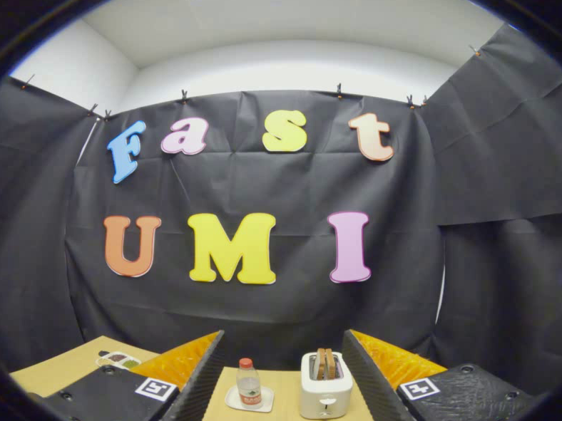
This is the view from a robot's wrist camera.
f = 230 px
The toaster located at x=325, y=393 vs the white coaster located at x=264, y=402, which is nearer the lens? Tell me briefly.
The toaster is nearer.

Hey, which is nearer the camera, pixel x=240, y=365 or pixel x=131, y=135? Tell me briefly.
Pixel x=240, y=365, it seems.

Quick one: depth of pixel x=347, y=282? Tell me briefly.
About 79.0 centimetres from the camera.

Find the distance between pixel x=276, y=235 and the camera. Tell me briefly.
Maybe 84.8 centimetres.

